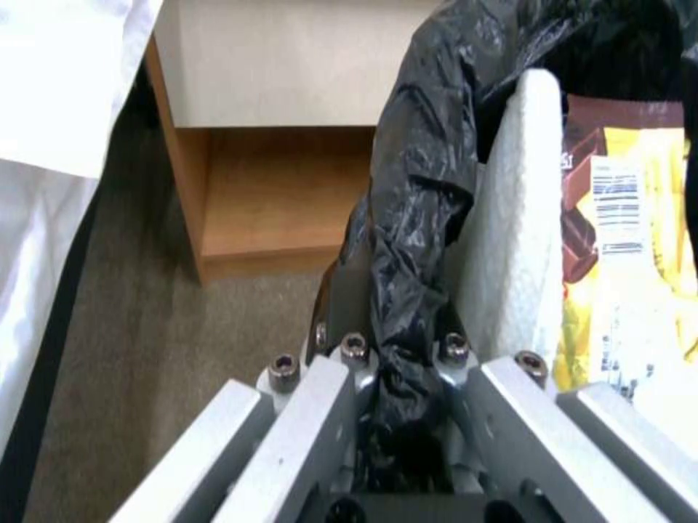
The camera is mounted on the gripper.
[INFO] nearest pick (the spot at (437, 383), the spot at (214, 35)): spot at (437, 383)
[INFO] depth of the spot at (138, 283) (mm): 636
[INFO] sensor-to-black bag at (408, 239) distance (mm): 107
